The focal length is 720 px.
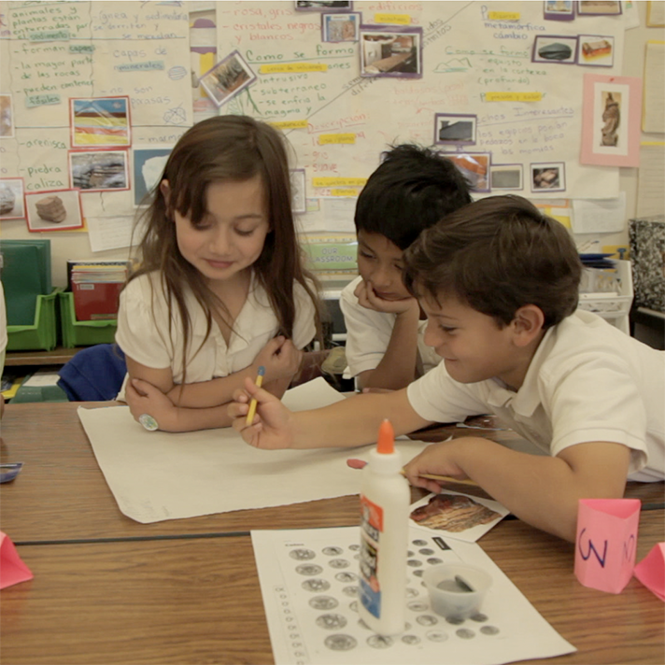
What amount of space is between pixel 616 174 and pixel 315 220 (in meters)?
1.22

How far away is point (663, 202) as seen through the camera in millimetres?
2902

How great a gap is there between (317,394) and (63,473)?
53 cm

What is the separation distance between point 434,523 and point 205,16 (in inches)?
88.9

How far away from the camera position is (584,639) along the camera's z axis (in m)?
0.60

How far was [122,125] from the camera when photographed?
254cm

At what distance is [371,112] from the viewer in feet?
8.79

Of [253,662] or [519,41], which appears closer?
[253,662]

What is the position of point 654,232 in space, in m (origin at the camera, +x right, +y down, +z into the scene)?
(1.19, -0.37, 2.66)

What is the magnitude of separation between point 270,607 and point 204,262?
67 centimetres

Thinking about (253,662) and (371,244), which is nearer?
(253,662)

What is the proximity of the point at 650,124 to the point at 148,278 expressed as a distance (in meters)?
2.35

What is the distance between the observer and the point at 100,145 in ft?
8.32

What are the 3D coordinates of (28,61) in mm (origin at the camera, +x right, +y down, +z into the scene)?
(-1039, -928, 2461)

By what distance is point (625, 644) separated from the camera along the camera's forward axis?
599 mm

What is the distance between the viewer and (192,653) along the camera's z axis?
574 millimetres

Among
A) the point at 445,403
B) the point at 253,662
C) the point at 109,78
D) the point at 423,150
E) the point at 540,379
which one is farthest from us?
the point at 109,78

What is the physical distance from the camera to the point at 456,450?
89cm

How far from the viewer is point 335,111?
2662 millimetres

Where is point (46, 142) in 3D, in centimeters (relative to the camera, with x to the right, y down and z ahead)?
(-100, -66, 250)

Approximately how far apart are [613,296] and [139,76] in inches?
71.4

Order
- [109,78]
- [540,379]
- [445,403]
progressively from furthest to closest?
[109,78], [445,403], [540,379]

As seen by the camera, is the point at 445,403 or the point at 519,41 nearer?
the point at 445,403
